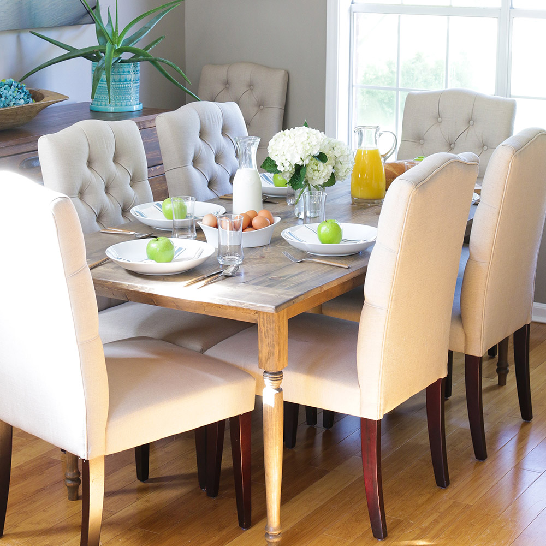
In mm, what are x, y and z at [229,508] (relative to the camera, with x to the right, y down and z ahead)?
(-120, 641, 2211)

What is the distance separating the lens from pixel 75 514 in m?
2.17

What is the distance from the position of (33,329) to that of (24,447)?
0.97m

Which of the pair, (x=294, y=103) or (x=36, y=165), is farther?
(x=294, y=103)

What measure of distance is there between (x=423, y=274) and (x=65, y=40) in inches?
102

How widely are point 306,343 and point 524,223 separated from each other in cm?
77

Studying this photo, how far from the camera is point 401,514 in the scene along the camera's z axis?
2180mm

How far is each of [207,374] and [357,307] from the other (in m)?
0.74

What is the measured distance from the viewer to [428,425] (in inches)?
89.0

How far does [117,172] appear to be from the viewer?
2.70 metres

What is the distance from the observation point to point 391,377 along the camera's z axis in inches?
78.1

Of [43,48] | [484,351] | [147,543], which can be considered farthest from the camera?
[43,48]

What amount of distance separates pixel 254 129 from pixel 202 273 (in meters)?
2.37

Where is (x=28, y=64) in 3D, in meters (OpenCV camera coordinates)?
(-1.12, -0.96, 3.72)

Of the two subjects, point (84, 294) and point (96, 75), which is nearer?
point (84, 294)

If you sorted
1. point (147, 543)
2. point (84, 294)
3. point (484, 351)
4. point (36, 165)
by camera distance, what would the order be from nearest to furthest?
point (84, 294), point (147, 543), point (484, 351), point (36, 165)

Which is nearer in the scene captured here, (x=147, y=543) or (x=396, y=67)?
(x=147, y=543)

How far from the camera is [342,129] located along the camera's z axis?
4.16 m

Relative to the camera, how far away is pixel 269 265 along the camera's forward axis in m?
2.10

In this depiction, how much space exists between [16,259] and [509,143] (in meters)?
1.32

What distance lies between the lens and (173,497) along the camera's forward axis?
7.43 ft

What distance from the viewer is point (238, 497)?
2.09 m

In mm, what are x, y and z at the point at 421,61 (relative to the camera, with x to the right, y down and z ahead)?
(713, -1014, 3889)
